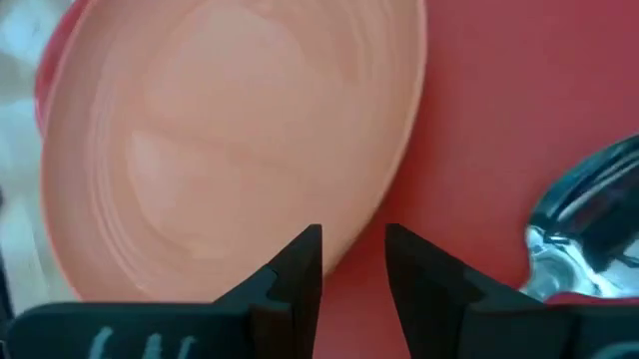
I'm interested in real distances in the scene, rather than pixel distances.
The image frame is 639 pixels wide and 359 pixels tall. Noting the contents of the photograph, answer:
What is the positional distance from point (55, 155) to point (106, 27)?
9.3cm

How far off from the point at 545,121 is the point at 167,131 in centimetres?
20.1

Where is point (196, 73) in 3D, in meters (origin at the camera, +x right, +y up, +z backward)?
(-0.079, 0.068, -0.202)

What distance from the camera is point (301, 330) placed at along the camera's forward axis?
0.065 m

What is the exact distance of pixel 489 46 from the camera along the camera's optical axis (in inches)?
5.50

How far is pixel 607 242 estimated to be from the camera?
10.5 cm

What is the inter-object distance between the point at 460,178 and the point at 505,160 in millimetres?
18

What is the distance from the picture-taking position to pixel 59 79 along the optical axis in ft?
0.701

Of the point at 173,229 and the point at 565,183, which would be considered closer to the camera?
the point at 565,183

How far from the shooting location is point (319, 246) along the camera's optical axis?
0.286 feet

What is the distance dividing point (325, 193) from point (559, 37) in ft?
0.385

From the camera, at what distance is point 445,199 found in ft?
0.447

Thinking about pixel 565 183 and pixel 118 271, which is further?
pixel 118 271

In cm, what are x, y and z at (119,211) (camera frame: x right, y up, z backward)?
(-12.6, -1.9, -19.8)

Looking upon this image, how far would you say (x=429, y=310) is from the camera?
7.1 centimetres

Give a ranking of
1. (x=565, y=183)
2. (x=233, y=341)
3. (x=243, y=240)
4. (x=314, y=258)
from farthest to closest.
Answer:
(x=243, y=240), (x=565, y=183), (x=314, y=258), (x=233, y=341)

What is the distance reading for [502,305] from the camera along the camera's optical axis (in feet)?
0.184

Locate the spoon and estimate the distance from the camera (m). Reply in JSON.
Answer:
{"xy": [585, 224], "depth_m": 0.108}
